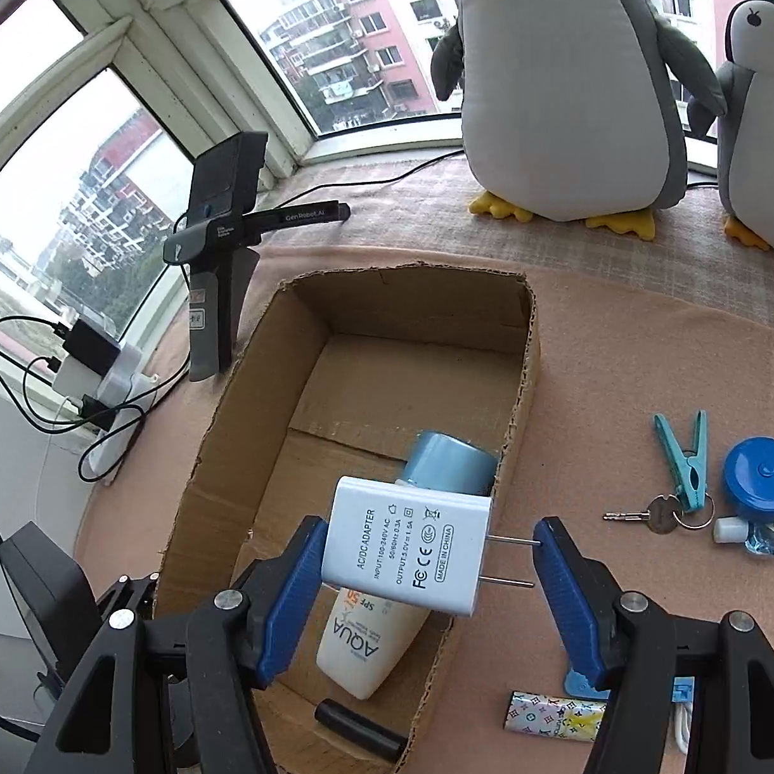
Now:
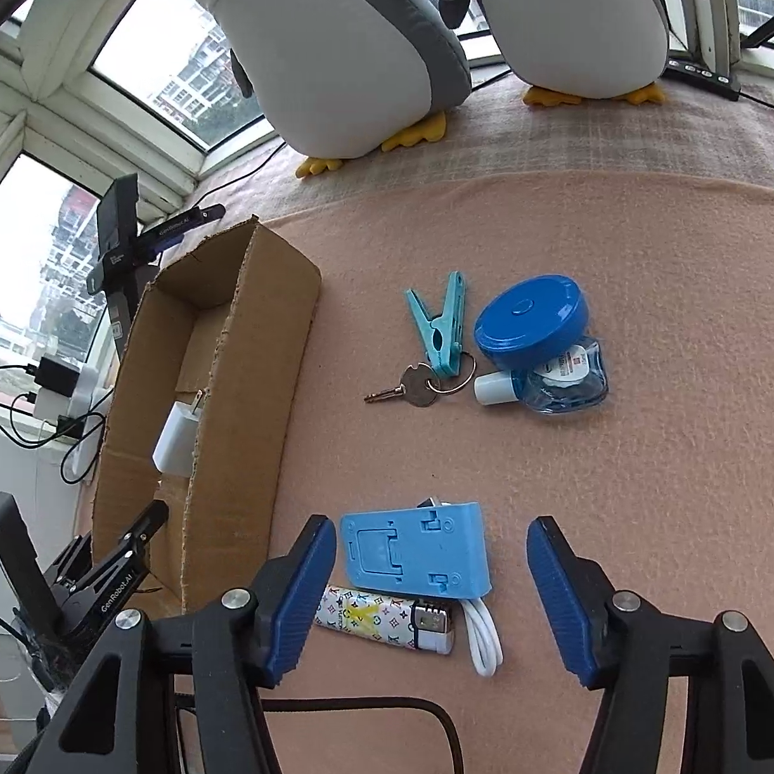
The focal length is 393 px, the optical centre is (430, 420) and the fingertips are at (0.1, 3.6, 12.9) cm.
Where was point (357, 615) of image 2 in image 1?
[579, 722]
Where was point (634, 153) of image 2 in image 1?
out of view
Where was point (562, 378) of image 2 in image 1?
out of view
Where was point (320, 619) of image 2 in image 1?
[524, 727]
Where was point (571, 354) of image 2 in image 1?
out of view
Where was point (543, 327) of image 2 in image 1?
out of view
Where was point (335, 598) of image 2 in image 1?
[556, 708]
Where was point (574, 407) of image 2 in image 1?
out of view
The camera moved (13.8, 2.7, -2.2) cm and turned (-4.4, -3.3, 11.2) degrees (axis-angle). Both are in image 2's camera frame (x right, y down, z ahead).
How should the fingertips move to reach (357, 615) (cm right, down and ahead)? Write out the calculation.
Same point in image 1: (579, 722)
Lens distortion: too large to triangulate
Depth ≈ 16.2 cm
Right of the camera ≈ -3.3 cm
Down from the camera ≈ 8.9 cm
From the fingertips = (right, down, depth) − fingertips = (-3.3, 8.9, 16.2) − (0.1, 3.6, 12.9) = (-3.4, 5.3, 3.3) cm
Between the fingers? no
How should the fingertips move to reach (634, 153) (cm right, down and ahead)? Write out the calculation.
Same point in image 1: out of view, so can't triangulate
Depth ≈ 16.8 cm
Right of the camera ≈ 12.1 cm
Down from the camera ≈ -15.8 cm
From the fingertips = (right, down, depth) − fingertips = (12.1, -15.8, 16.8) − (0.1, 3.6, 12.9) = (12.0, -19.4, 3.9) cm
Between the fingers? no
